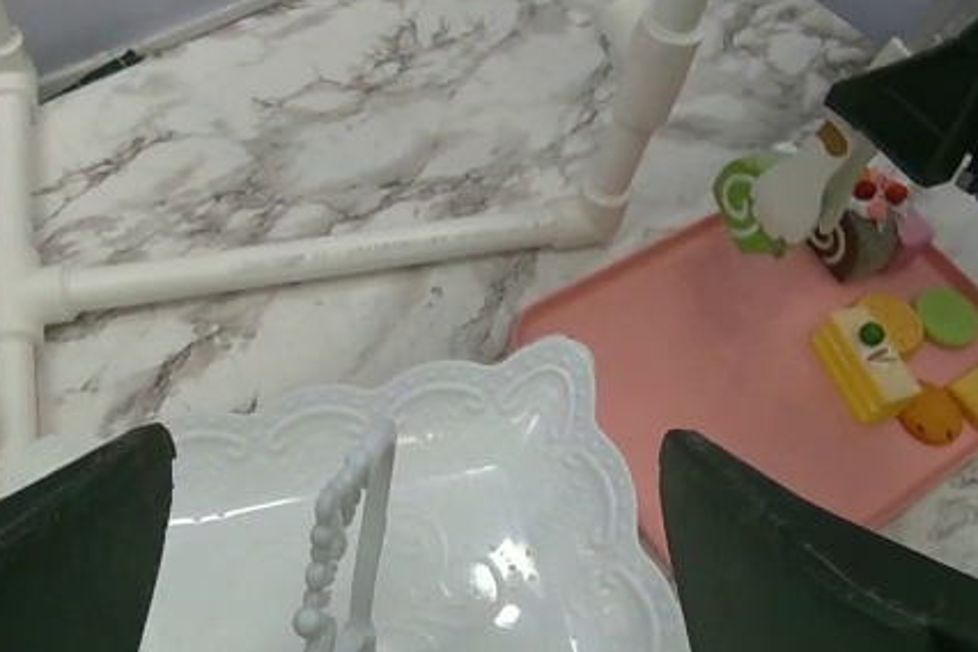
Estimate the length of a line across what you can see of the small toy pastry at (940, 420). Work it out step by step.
Actual size ≈ 3.3 cm
Opposite edges: (914, 401), (958, 434)
Size in pixels = √((958 − 914)² + (434 − 401)²) = 55 px
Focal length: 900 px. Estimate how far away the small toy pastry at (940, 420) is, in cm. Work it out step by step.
Distance from the camera = focal length × actual size / size in pixels = 900 × 3.3 / 55 = 54.0 cm
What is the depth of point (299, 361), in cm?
53.9
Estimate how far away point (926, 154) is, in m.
0.403
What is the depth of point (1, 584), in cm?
9.3
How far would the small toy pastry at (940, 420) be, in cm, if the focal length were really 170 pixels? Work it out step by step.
Distance from the camera = focal length × actual size / size in pixels = 170 × 3.3 / 55 = 10.2 cm
